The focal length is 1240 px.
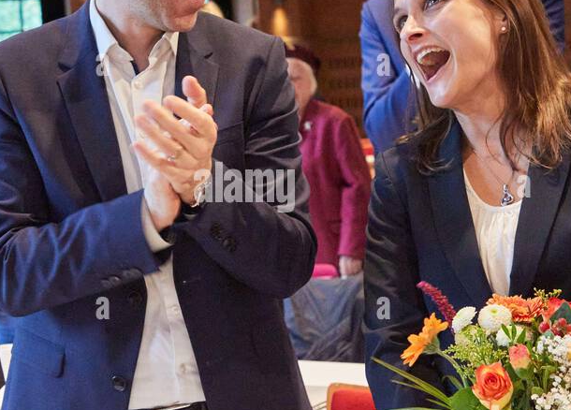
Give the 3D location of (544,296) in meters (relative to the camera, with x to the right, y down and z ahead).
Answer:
(0.38, 0.13, 1.82)

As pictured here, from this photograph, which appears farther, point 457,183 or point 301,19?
point 301,19

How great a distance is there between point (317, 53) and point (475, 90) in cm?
1530

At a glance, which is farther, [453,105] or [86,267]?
[453,105]

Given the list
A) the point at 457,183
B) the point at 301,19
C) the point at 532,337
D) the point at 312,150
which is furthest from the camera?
the point at 301,19

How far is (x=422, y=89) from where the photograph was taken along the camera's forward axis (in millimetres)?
2249

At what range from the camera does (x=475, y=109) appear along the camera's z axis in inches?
83.2

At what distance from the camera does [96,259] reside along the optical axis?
176 cm

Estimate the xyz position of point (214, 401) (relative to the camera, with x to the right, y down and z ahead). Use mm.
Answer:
(-107, 296, 1861)

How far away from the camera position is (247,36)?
2.02 m

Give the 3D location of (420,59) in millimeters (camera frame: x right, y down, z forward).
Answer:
(225, -242, 2081)

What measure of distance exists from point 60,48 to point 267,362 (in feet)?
1.93

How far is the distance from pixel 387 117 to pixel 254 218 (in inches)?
61.2

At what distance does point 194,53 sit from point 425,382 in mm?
629

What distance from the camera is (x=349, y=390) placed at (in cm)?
267

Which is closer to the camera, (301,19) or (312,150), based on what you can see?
(312,150)

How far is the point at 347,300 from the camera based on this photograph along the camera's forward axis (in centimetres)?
426

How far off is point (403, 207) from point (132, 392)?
564 millimetres

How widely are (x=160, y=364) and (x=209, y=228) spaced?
25cm

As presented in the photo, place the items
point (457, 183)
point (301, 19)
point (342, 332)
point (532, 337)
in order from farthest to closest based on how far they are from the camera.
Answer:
point (301, 19) → point (342, 332) → point (457, 183) → point (532, 337)

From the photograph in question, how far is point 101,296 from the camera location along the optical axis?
188 centimetres

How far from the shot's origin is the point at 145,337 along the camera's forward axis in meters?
1.89

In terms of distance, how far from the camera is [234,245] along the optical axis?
70.7 inches
